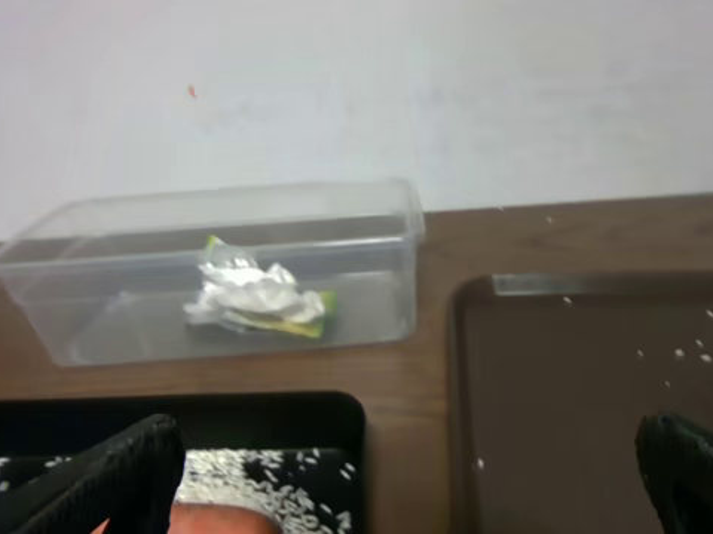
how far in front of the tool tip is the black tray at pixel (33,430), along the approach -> 154 millimeters
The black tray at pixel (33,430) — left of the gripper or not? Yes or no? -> yes
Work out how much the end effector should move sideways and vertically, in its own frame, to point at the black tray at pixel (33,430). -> 238 millimeters left, 153 millimeters down
